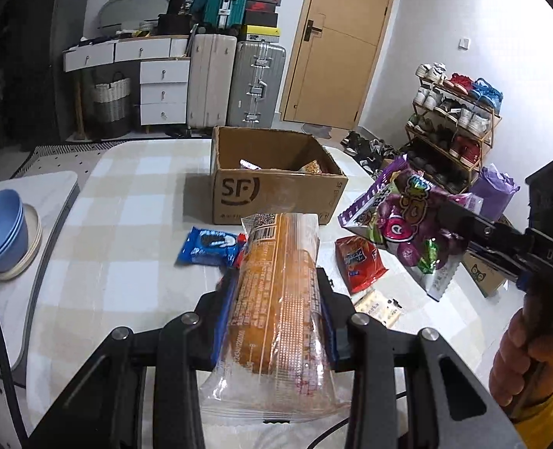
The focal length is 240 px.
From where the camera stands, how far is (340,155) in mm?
772

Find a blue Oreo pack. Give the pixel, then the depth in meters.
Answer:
[209,246], 0.345 meters

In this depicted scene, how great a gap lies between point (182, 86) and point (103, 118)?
0.735 m

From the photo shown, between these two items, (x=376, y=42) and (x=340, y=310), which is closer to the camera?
(x=340, y=310)

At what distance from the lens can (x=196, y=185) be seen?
0.491m

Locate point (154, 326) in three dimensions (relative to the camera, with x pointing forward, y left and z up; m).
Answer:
(0.255, 0.155, -0.132)

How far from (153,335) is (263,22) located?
2100mm

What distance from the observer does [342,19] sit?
1.778m

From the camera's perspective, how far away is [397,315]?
12.90 inches

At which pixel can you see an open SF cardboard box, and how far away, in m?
(279, 197), 0.404 m

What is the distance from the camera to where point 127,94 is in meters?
1.436

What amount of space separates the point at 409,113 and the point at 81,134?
322.3cm

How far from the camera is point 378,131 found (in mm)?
2575

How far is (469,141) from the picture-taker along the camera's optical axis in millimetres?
1276

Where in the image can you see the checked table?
(127, 209)

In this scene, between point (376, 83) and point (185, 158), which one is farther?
point (376, 83)

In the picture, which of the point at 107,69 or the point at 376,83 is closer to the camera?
the point at 107,69

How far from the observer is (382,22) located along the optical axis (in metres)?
1.843

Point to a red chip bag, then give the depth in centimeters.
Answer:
[360,259], 36.9 centimeters

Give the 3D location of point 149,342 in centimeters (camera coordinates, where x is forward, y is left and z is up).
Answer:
(6.5, 4.3, -4.1)

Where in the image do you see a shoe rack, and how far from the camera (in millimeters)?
(457, 124), 1284 millimeters

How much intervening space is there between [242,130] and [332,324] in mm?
479
